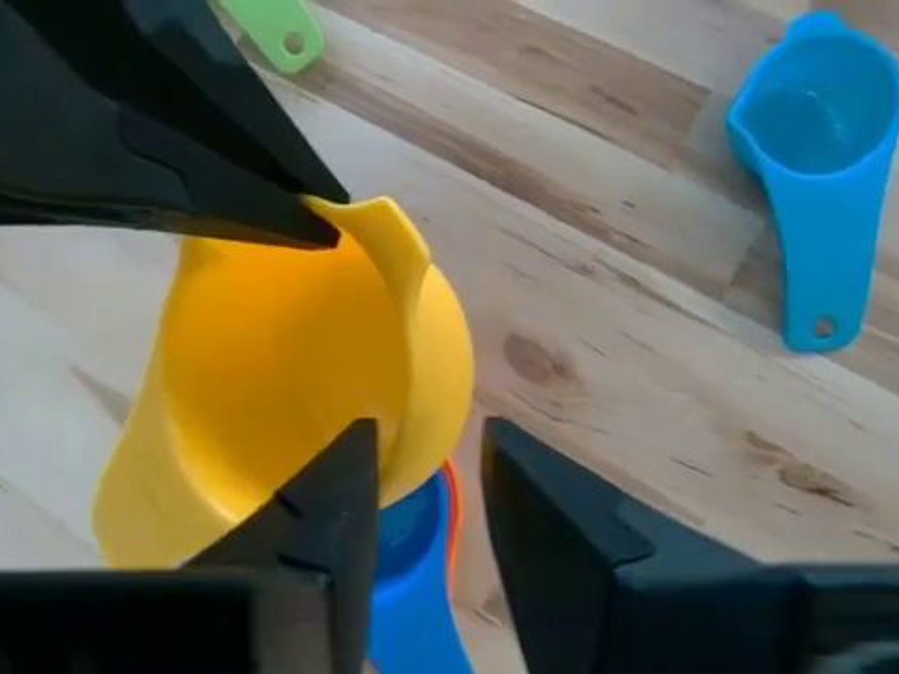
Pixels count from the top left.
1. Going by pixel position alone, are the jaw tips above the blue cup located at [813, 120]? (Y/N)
N.
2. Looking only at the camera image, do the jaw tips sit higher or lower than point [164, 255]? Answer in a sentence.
In the camera image, the jaw tips appear lower than point [164, 255].
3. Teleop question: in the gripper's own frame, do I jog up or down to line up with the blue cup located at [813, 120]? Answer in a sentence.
For pointing at the blue cup located at [813, 120], the required vertical shift in gripper coordinates is up.
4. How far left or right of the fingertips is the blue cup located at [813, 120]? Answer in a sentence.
Laterally, the blue cup located at [813, 120] lies away from the gripper tips by 18 centimeters to the right.
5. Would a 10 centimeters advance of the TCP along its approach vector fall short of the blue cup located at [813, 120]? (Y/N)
Y
